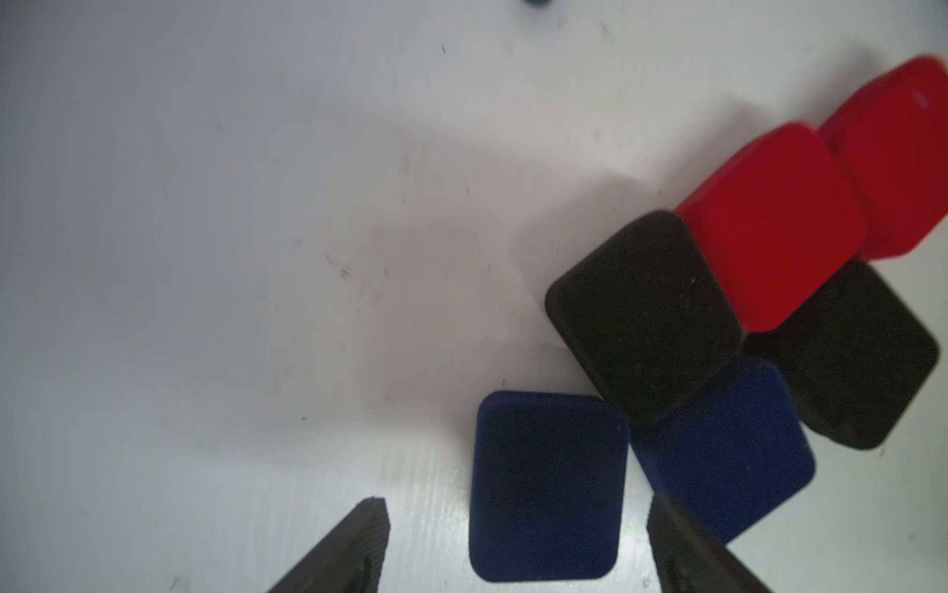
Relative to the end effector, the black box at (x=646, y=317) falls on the right.
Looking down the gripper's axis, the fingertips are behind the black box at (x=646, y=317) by 4 cm.
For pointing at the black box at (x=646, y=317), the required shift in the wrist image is up.
